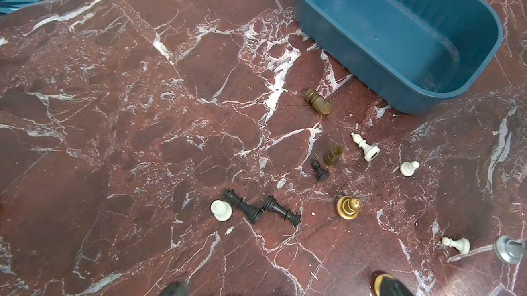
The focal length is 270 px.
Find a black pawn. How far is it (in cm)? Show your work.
Position in the image: (253, 212)
Endpoints: (223, 194), (259, 218)
Span in the image = sqrt((259 - 223)^2 + (218 - 194)^2) = 43 px
Real span: about 4.7 cm
Depth = focal length * real span / span in the image = 270 * 4.7 / 43 = 29.5 cm
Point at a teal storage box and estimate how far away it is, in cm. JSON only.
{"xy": [414, 33], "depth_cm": 39.0}
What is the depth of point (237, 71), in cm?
35.7
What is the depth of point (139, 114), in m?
0.328
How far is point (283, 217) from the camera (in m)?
0.297
